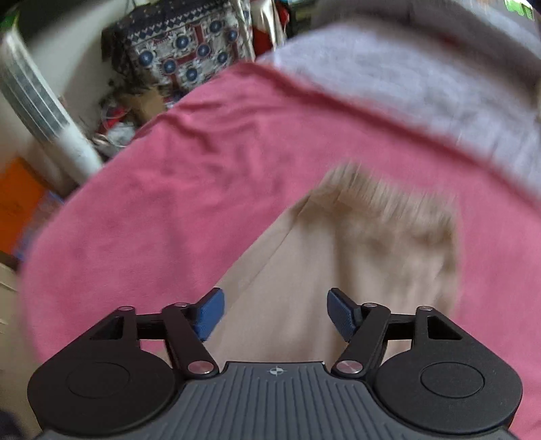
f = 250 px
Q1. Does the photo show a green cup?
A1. Nope

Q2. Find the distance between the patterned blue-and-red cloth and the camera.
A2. 932 mm

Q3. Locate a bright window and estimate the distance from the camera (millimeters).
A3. I can't spot any bright window.

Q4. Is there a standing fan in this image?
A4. Nope

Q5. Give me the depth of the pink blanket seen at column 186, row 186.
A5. 249 mm

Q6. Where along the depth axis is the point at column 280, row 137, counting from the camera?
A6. 277 mm

